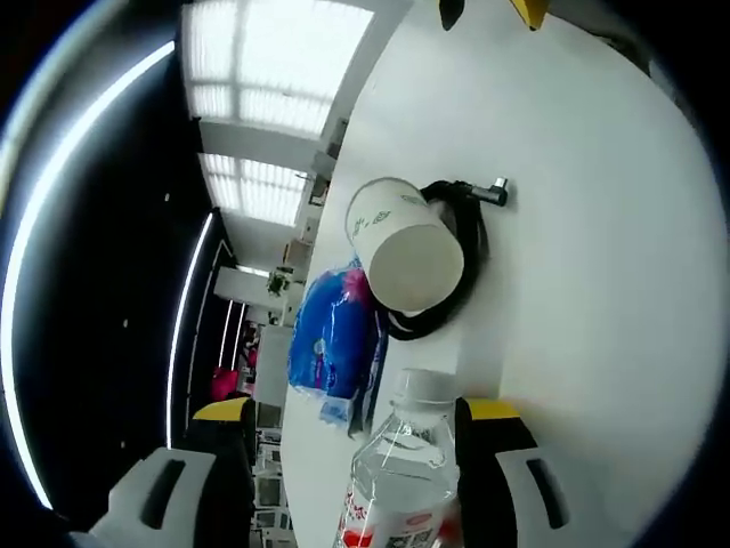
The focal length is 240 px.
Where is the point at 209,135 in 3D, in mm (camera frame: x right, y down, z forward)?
(-1940, -1983, 2146)

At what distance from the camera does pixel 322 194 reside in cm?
275.0

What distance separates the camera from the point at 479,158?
156 mm

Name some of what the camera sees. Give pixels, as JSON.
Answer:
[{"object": "clear water bottle", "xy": [402, 481]}, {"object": "coiled black cable", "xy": [473, 246]}]

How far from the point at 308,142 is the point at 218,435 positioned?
292.8 centimetres

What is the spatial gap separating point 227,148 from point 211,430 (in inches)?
137.13

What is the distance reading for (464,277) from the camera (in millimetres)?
160

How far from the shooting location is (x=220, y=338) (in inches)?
185.44

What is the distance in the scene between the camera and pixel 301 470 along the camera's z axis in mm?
533

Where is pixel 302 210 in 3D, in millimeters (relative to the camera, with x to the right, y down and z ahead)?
(-940, -1287, 3668)

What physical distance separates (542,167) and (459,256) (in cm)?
8.1

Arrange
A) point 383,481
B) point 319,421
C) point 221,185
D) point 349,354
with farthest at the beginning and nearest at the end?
point 221,185 > point 319,421 > point 349,354 > point 383,481

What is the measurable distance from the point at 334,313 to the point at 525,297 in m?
0.185

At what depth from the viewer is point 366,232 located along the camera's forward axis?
145mm

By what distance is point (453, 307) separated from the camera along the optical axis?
6.50 inches

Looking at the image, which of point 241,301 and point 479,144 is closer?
point 479,144

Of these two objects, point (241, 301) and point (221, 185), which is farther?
point (241, 301)

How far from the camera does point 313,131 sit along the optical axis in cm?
221.0
